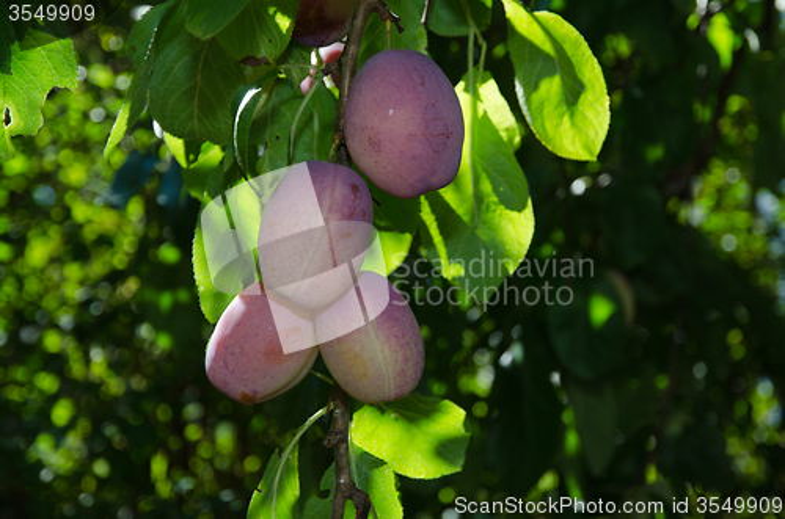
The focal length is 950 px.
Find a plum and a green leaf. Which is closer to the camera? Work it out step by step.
Plum: pixel (404, 124), depth ~ 29.7 cm
Green leaf: pixel (481, 204), depth ~ 35.4 cm
Compare the depths: 29.7 < 35.4
Closer: plum
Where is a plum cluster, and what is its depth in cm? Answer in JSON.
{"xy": [341, 235], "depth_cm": 28.4}
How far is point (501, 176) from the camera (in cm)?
35.7
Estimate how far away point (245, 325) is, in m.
0.30
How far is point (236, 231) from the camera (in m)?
0.34
